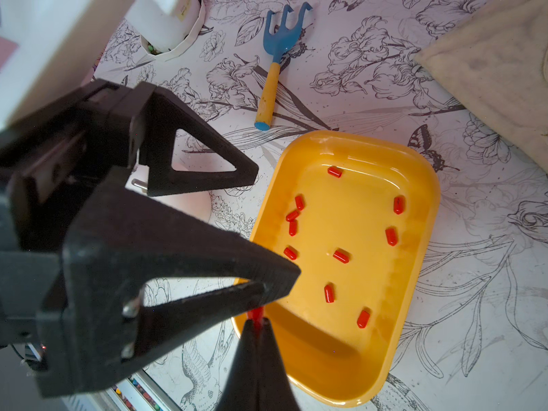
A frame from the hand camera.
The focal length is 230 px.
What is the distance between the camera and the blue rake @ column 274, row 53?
14.8 inches
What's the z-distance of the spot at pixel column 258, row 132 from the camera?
14.9 inches
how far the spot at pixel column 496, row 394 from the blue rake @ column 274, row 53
18.5 inches
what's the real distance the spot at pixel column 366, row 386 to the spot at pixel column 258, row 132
12.9 inches
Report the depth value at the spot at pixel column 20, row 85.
2.3 inches
